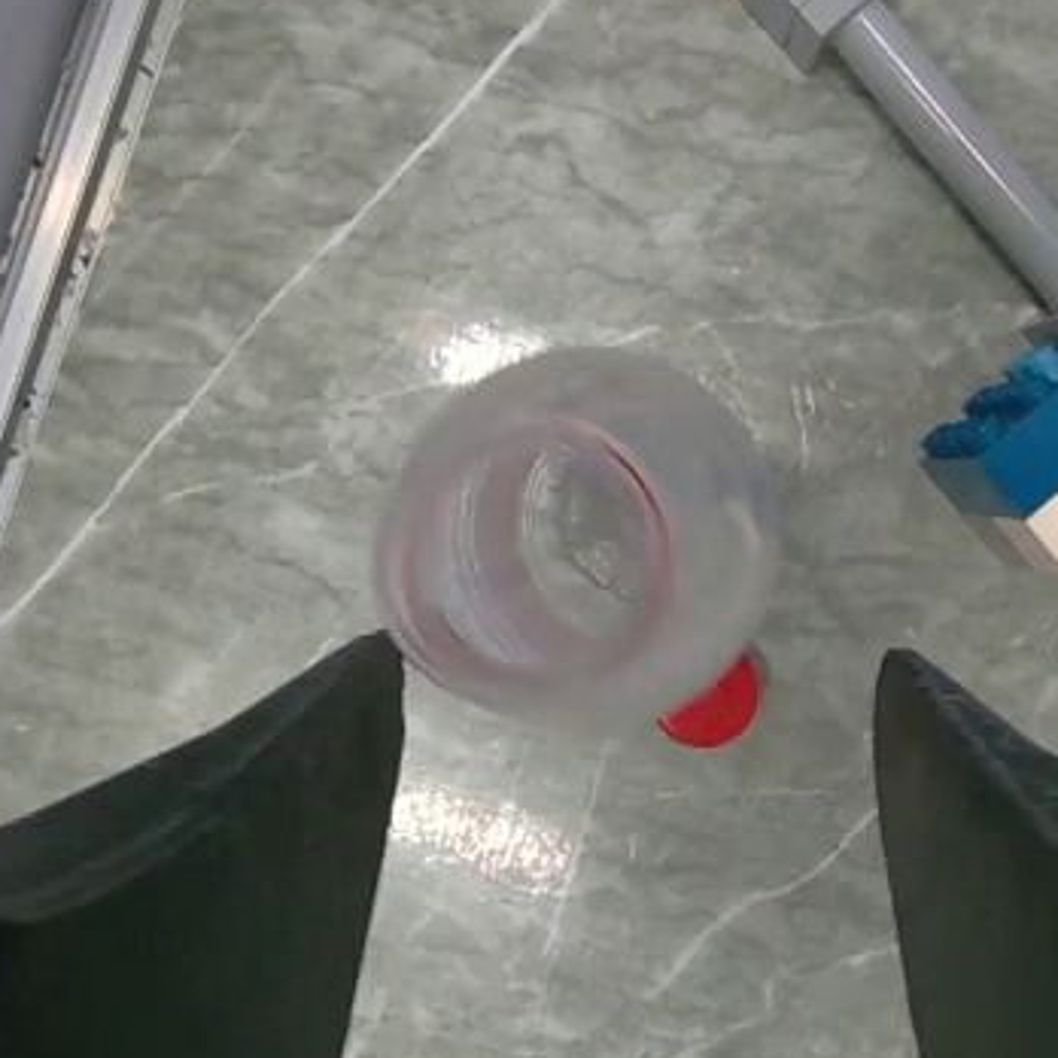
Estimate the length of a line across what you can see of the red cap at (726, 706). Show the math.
Physical size ≈ 2.8 cm
Edge pixels: (681, 743), (757, 683)
Size in pixels = √((757 − 681)² + (743 − 683)²) = 97 px
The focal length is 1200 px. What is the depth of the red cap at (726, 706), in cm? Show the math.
Distance from the camera = focal length × physical size / size in pixels = 1200 × 2.8 / 97 = 34.6 cm
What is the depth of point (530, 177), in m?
0.342
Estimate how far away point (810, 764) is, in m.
0.353
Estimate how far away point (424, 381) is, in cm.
34.4
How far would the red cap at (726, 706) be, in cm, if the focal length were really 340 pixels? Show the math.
Distance from the camera = focal length × physical size / size in pixels = 340 × 2.8 / 97 = 9.8 cm
